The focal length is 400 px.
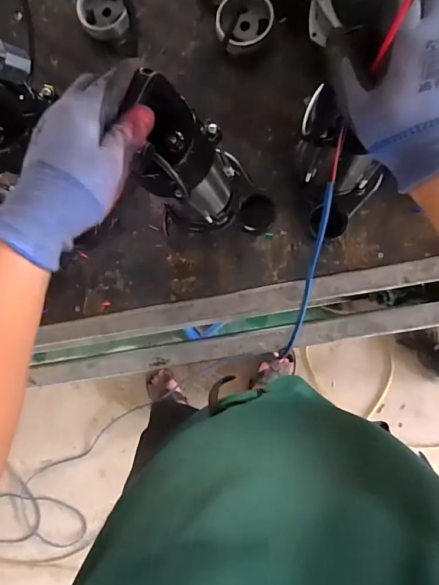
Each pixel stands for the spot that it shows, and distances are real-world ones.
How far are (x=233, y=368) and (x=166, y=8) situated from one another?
1081 millimetres

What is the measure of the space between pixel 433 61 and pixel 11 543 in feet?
5.667

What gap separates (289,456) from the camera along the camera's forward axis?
323 mm

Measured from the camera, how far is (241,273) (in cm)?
63.8

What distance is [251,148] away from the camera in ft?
2.141

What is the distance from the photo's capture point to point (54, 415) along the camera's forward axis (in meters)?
1.514

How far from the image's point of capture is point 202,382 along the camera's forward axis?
1.428 m

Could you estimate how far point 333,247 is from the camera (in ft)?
2.033

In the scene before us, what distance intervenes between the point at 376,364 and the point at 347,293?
0.844 meters

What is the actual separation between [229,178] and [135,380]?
105.2 cm

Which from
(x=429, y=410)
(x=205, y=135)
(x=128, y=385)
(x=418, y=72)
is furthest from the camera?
(x=128, y=385)

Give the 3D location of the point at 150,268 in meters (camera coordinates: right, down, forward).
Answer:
(-0.113, -0.038, 0.656)

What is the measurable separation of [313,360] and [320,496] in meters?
1.147

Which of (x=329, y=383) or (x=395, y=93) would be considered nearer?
(x=395, y=93)

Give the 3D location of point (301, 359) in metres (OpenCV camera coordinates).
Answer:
(0.281, 0.230, 1.396)

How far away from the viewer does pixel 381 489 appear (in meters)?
0.297

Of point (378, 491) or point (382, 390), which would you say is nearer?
point (378, 491)

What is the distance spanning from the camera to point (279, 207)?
0.635 m

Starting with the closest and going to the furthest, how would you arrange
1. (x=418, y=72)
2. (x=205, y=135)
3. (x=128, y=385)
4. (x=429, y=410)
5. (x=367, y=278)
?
(x=418, y=72) → (x=205, y=135) → (x=367, y=278) → (x=429, y=410) → (x=128, y=385)

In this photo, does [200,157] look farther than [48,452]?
No

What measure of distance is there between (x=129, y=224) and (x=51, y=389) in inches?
43.22

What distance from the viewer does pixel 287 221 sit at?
637 millimetres

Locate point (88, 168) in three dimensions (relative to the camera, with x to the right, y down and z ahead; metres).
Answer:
(-0.097, -0.092, 0.294)
